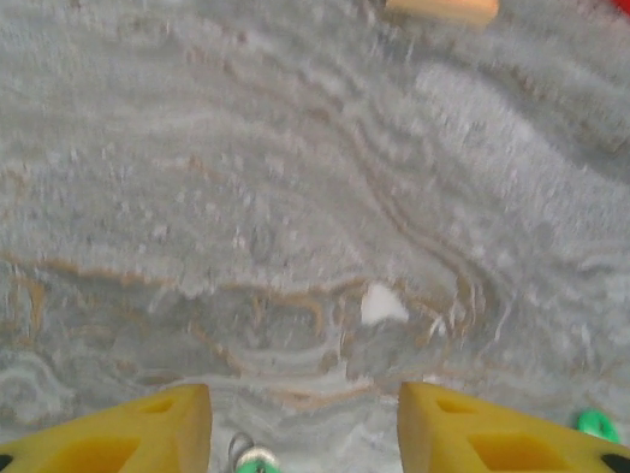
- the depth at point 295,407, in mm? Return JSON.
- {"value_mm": 180}
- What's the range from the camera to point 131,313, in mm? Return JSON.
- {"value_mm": 172}
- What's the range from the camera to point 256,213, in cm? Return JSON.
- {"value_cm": 19.7}
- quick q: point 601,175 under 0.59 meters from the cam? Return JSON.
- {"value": true}
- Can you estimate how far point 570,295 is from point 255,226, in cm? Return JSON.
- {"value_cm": 15.6}
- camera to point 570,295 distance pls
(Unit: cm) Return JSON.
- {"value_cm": 23.1}
